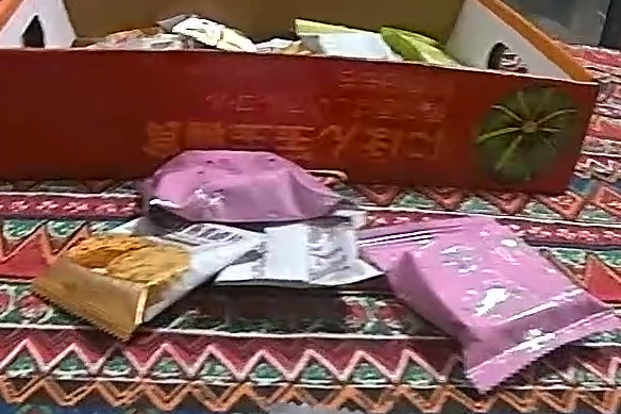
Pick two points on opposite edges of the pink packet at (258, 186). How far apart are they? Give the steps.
Physical size: about 7.9 cm
Edges: (144, 186), (326, 186)
Apparent size = 326 - 144 = 182 px
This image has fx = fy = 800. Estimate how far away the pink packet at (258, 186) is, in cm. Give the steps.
Distance = focal length * physical size / apparent size = 800 * 7.9 / 182 = 34.7 cm
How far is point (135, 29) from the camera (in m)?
0.527
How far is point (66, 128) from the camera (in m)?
0.346
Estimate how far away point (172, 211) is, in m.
0.313
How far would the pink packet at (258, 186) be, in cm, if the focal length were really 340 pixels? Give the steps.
Distance = focal length * physical size / apparent size = 340 * 7.9 / 182 = 14.8 cm
